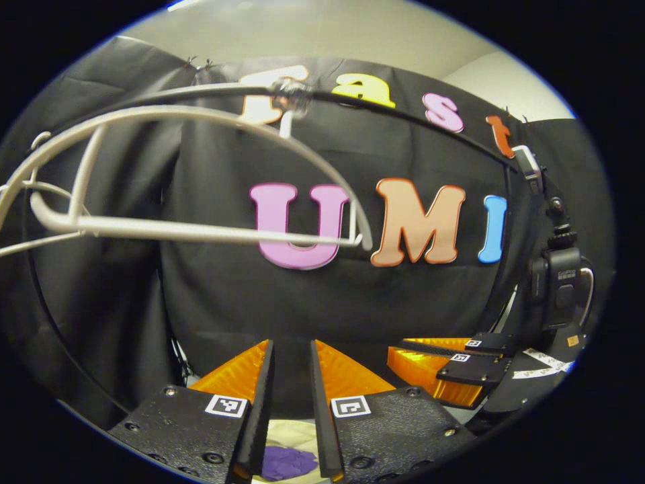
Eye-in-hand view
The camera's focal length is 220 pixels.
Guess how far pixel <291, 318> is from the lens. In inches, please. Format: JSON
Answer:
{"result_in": 23.1}
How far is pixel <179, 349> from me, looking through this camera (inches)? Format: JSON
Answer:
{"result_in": 23.0}
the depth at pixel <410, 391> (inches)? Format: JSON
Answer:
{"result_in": 2.7}
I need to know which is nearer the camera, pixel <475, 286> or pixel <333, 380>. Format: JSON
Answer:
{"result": "pixel <333, 380>"}
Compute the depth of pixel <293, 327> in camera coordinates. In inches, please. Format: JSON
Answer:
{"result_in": 23.2}
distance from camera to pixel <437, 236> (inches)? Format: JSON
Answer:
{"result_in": 21.6}
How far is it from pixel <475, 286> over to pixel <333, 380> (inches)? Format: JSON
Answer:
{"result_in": 28.2}
